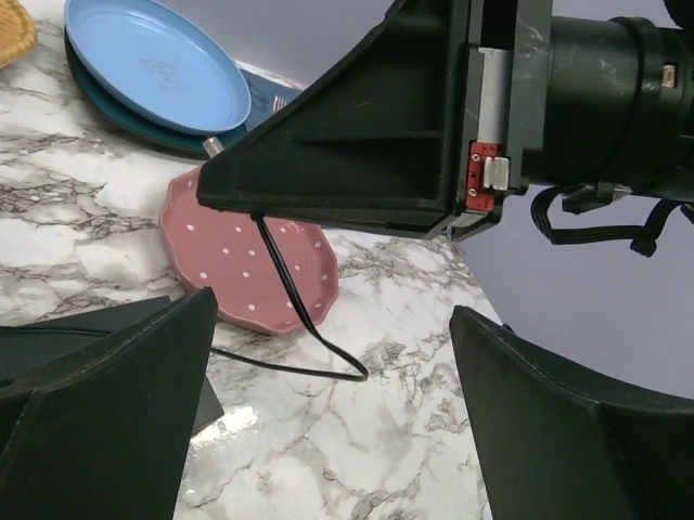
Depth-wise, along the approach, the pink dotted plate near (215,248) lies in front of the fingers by 18.5 centimetres.
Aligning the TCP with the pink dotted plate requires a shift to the left.
